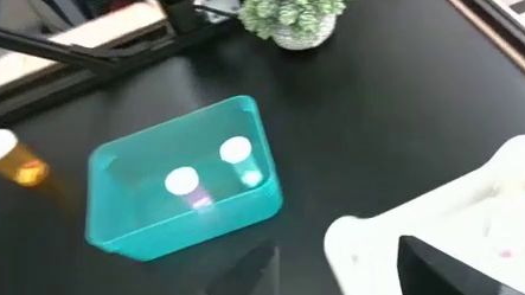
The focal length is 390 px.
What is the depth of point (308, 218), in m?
0.398
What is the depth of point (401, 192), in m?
0.390
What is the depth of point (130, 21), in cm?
65.2
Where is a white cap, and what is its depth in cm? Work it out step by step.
Pixel: (236, 147)
Edges: (219, 149), (250, 149)
Size in pixels = 250 - 219 = 31 px
Physical size ~ 3.1 cm
Depth = focal length * physical size / size in pixels = 390 * 3.1 / 31 = 39.0 cm
